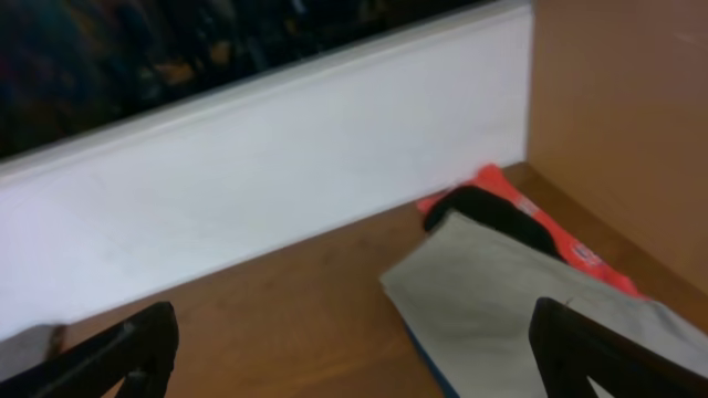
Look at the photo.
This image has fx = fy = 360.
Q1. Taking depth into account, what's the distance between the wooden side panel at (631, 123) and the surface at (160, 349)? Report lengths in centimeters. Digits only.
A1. 72.3

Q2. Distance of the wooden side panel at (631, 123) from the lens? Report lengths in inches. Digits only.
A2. 22.9

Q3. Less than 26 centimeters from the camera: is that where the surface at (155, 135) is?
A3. No

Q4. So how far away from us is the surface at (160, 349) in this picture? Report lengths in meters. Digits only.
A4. 0.090

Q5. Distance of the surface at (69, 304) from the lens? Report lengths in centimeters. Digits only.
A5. 78.6

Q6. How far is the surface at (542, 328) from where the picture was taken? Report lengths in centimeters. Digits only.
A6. 8.7

